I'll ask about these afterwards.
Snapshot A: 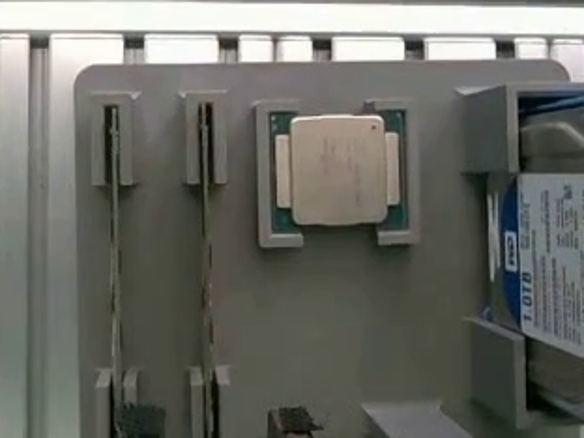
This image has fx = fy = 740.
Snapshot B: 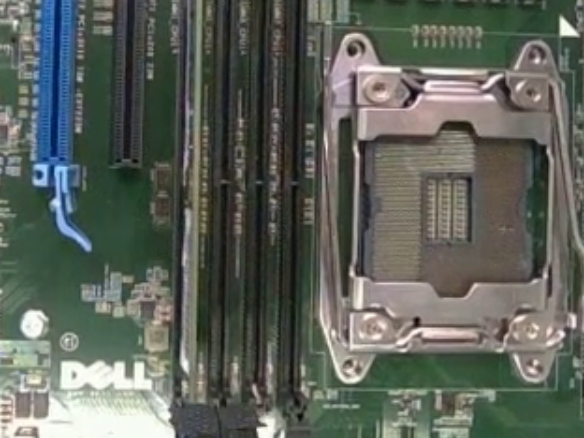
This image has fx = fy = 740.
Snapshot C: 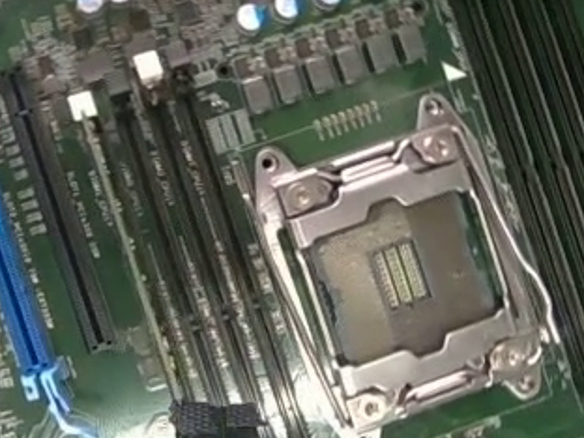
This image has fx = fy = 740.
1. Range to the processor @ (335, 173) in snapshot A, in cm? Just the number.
30
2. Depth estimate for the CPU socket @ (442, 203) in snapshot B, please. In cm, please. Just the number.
23
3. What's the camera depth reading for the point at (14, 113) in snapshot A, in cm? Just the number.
29
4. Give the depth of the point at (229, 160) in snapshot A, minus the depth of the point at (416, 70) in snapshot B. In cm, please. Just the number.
8
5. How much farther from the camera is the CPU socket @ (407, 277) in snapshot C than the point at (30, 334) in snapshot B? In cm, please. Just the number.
4
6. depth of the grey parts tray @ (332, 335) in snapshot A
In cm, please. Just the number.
31
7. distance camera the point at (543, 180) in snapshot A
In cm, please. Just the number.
27
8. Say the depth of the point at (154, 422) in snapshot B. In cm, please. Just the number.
22
